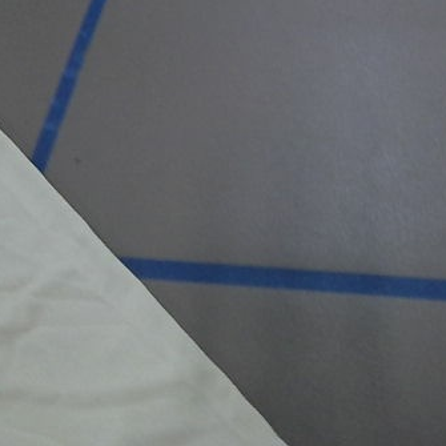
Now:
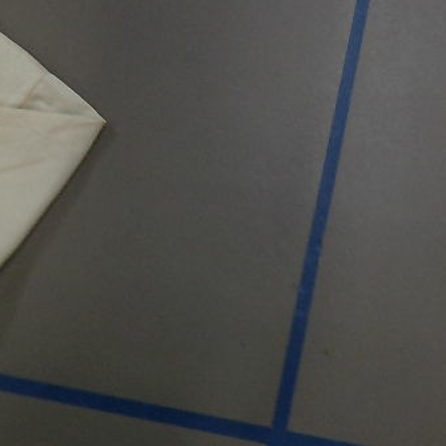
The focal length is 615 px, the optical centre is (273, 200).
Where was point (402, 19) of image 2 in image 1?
out of view
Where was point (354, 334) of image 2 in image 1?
[114, 138]
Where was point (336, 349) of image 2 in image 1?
[89, 155]
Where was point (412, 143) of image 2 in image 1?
out of view
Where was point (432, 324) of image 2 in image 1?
[212, 117]
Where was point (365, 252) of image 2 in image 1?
[135, 60]
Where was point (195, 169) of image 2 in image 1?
out of view
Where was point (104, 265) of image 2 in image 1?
out of view
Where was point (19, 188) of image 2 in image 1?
out of view
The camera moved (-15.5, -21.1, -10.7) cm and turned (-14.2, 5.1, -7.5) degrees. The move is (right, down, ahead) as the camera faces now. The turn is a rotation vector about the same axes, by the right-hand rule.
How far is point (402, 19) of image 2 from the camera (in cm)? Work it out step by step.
In image 1: out of view, so can't triangulate
Depth by eye ~ 47.6 cm
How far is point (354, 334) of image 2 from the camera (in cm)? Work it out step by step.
In image 1: (114, 138)
Lens distortion: small
Without the rotation = (114, 138) rotated by (14.2, -5.1, 7.5) degrees = (63, -54)
Shift in y = -54 - 334 = -388 px
Pixels from centre = -54 - 200 = -254 px
Depth = (focal length * move down - pixels from centre * move ahead) / shift = (615 * (-21.1) - (-254) * (-10.7)) / (-388) = (-12976.5 - 2717.8) / (-388) = -15694.3 / (-388) = 40.4 cm
